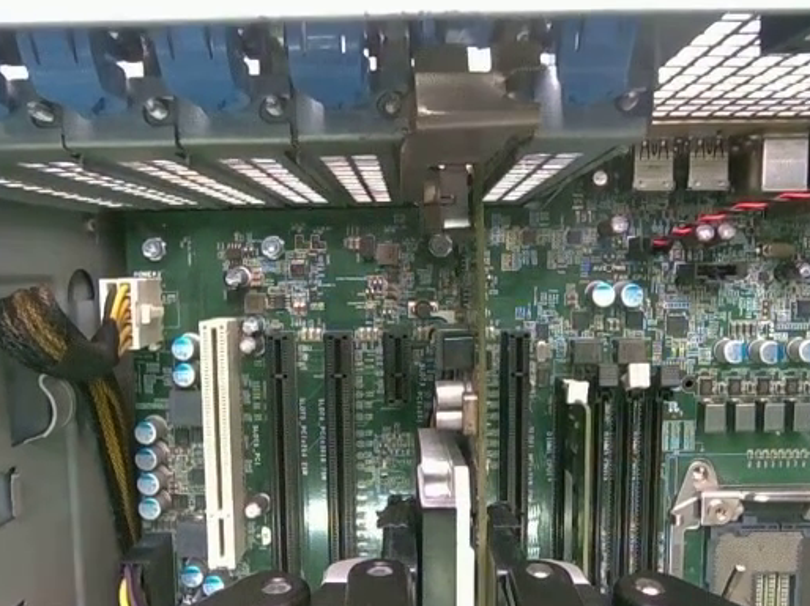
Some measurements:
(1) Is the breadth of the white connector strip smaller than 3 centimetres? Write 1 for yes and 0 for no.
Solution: 1
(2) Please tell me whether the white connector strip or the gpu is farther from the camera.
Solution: The white connector strip
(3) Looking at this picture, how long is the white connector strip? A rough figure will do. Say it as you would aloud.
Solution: Nine centimetres
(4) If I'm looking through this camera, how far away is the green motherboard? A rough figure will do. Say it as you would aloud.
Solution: Twenty-two centimetres
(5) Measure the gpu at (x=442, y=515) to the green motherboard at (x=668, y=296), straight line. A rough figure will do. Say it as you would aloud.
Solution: Thirteen centimetres
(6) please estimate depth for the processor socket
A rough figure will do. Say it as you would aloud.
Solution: Twenty-two centimetres
